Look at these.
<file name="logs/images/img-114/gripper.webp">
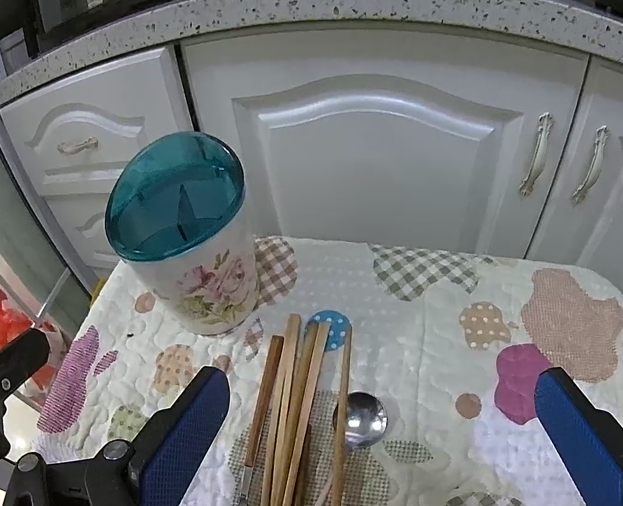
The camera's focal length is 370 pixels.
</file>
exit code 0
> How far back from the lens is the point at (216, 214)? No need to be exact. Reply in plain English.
I'd estimate 31 cm.
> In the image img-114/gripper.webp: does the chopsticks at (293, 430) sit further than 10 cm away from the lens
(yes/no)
yes
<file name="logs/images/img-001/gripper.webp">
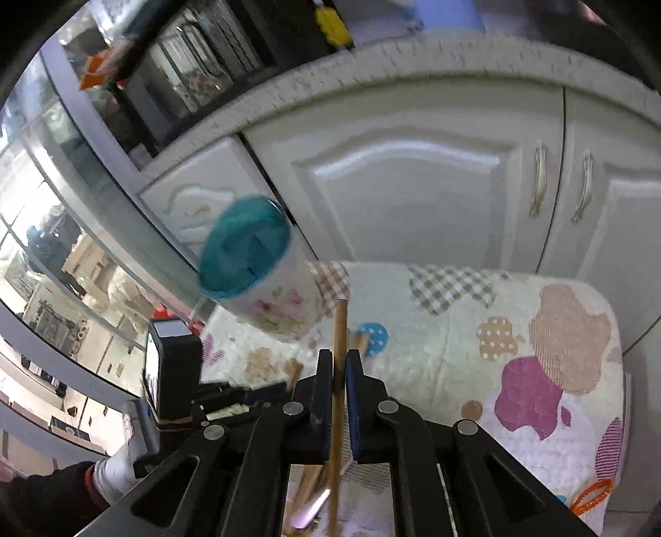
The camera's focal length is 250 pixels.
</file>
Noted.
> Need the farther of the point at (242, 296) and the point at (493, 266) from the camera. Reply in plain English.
Probably the point at (493, 266).
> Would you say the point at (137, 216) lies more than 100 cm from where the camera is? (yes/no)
no
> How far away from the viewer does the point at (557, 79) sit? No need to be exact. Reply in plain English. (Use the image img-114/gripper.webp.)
It's about 27 cm away.
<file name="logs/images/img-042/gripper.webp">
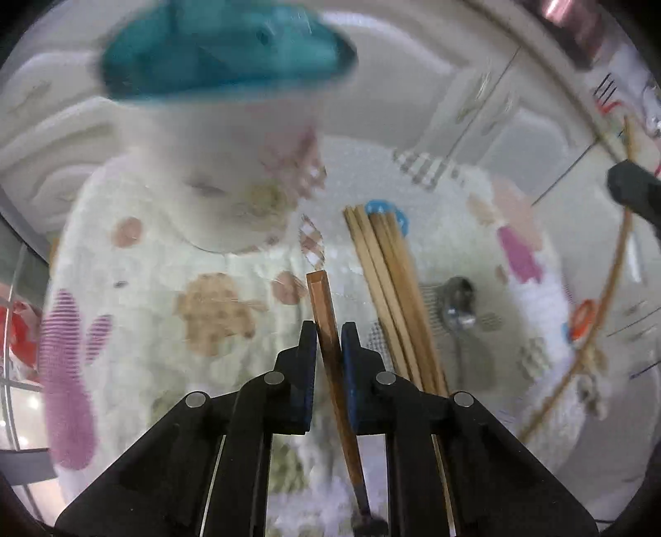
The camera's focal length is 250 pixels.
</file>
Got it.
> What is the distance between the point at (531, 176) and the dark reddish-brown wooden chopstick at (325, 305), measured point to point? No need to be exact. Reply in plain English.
It's about 66 cm.
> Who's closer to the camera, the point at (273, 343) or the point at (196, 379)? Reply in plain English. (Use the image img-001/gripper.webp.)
Going with the point at (196, 379).
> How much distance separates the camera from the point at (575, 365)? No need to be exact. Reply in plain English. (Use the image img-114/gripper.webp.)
It's roughly 24 cm from the lens.
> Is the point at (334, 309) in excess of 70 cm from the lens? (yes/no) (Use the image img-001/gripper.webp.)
no
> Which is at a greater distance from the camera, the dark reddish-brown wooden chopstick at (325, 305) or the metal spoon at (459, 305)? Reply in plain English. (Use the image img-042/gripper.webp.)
The metal spoon is the more distant one.
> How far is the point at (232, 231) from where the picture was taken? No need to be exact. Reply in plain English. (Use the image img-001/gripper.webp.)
It's 29 cm away.
